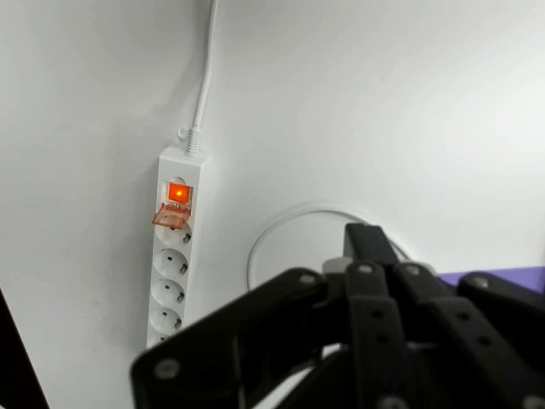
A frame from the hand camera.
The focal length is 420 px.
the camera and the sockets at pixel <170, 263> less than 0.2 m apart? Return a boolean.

false

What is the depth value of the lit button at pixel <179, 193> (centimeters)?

44.9 cm from the camera.

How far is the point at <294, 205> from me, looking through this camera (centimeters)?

Close to 48.0 cm.

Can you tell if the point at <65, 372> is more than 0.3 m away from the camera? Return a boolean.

true

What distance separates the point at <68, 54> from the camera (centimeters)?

It's roughly 43.8 cm from the lens.

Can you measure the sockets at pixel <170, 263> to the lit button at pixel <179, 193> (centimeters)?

9.3 cm

